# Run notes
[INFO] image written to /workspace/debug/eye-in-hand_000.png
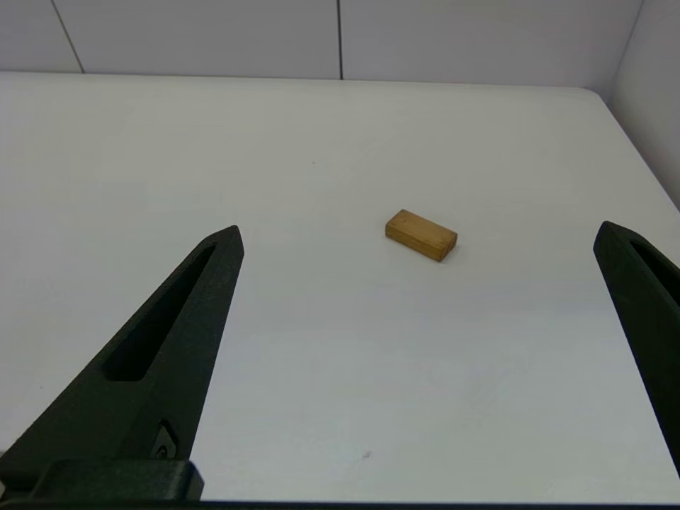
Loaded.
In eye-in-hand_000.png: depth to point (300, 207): 457 millimetres
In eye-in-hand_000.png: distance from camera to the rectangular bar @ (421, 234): 396 millimetres
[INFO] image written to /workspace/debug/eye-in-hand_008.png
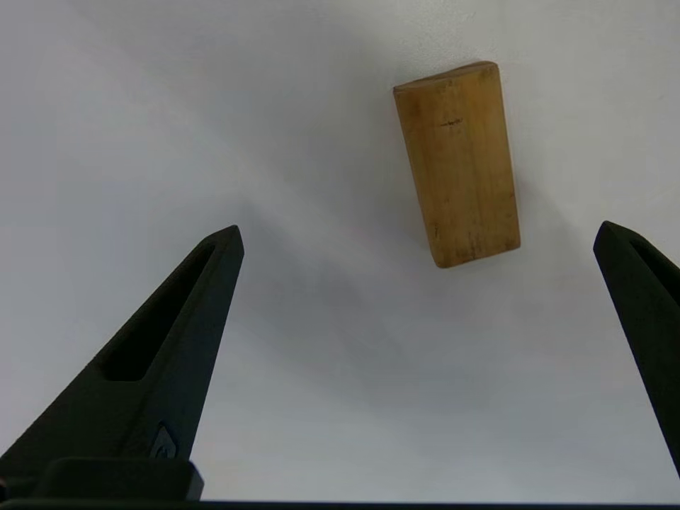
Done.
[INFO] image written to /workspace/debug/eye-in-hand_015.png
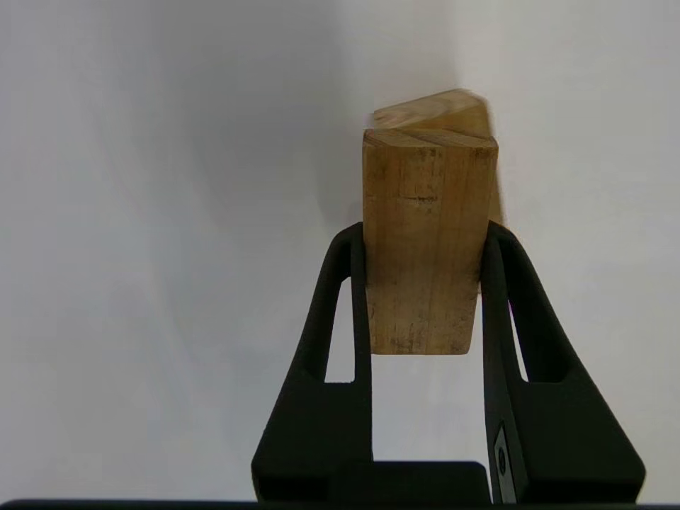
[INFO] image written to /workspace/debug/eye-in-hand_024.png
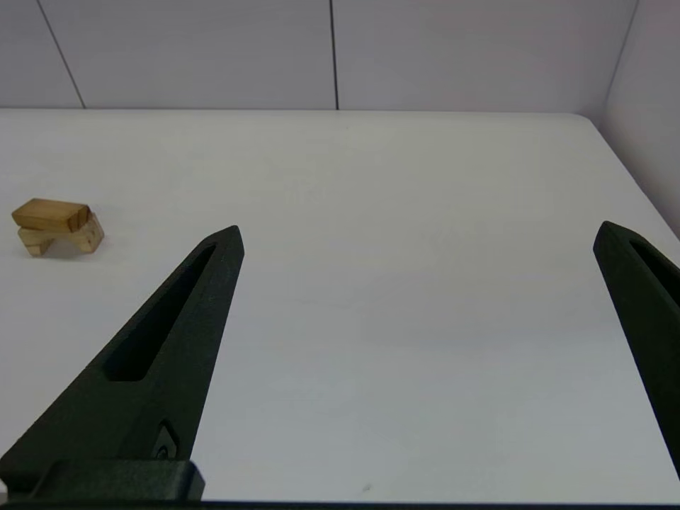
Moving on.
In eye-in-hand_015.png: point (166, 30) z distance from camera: 174 millimetres
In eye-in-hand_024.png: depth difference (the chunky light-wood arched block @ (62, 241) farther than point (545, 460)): 199 millimetres
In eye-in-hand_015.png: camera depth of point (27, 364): 227 millimetres
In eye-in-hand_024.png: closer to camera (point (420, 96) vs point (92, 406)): point (92, 406)
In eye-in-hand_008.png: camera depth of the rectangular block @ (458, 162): 165 millimetres
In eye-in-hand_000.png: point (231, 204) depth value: 466 millimetres
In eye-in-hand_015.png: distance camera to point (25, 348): 223 millimetres
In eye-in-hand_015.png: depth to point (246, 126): 191 millimetres
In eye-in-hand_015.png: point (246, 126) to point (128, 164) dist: 50 millimetres
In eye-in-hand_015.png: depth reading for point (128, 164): 193 millimetres
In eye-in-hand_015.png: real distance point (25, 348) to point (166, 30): 159 millimetres
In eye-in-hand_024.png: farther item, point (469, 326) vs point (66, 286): point (66, 286)
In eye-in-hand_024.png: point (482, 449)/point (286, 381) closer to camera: point (482, 449)
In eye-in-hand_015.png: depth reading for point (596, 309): 248 millimetres
